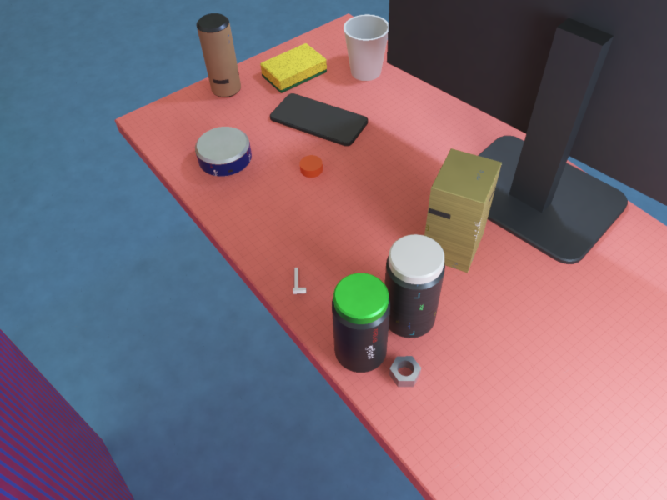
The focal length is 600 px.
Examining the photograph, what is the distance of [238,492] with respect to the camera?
1554 mm

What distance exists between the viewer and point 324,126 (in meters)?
0.989

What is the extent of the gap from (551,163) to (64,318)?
162.3 cm

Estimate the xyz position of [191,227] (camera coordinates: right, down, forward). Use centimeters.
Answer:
(-50.1, -7.8, 211.5)

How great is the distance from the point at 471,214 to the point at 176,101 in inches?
23.45

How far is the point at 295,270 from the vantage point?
31.91 inches

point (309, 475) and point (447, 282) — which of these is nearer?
point (447, 282)

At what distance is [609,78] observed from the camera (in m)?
0.689

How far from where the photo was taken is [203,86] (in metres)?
1.079

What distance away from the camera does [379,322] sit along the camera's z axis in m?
0.641

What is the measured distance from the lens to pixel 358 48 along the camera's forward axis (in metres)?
1.015

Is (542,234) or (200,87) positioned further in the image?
(200,87)

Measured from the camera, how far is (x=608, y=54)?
0.673 metres

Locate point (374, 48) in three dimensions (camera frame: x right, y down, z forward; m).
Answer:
(0.070, -0.340, 1.014)

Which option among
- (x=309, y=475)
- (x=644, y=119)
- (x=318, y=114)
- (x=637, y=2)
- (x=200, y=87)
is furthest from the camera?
(x=309, y=475)

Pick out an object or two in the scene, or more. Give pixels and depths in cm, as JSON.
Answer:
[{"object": "phone", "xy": [319, 119], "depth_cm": 100.0}, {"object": "sponge", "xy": [293, 67], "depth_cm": 105.6}, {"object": "jar", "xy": [360, 322], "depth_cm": 63.0}, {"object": "can", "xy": [219, 54], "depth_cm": 98.5}]

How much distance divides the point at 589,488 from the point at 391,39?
65.2 centimetres

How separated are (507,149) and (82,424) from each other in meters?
1.177
